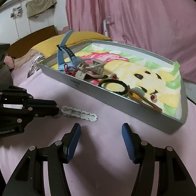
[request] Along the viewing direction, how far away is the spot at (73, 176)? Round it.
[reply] 8 centimeters
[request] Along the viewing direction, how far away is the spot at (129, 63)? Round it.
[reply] 24 centimeters
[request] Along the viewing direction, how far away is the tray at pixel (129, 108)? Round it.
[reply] 12 centimeters
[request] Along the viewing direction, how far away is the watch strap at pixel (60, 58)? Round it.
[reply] 21 centimeters
